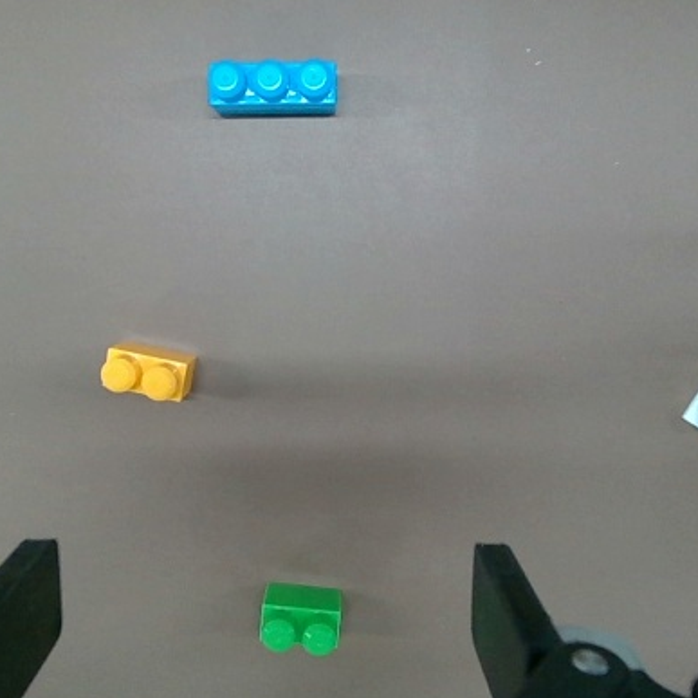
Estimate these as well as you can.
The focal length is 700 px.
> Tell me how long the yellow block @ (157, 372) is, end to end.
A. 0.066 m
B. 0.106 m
A
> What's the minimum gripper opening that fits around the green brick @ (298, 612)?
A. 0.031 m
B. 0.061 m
B
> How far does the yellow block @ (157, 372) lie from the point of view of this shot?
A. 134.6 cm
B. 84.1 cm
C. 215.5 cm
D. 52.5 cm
D
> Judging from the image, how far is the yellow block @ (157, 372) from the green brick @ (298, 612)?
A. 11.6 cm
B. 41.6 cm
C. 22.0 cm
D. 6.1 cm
C
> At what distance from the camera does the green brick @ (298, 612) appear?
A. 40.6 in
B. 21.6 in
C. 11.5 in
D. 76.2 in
B
